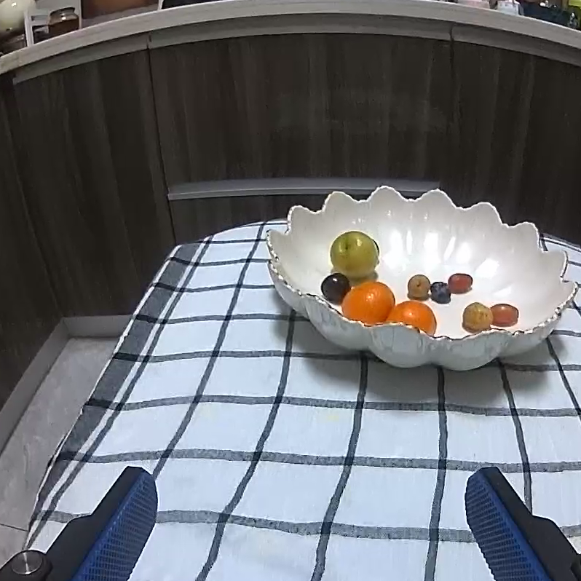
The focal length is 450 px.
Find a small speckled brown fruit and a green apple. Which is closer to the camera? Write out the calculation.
Small speckled brown fruit: pixel (475, 318), depth ≈ 37.2 cm
Green apple: pixel (354, 255), depth ≈ 42.3 cm
Compare the depths: 37.2 < 42.3
Answer: small speckled brown fruit
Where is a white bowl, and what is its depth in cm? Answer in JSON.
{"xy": [427, 236], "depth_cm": 48.8}
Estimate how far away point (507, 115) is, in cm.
75.3
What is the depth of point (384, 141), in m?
0.81
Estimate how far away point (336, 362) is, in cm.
36.3
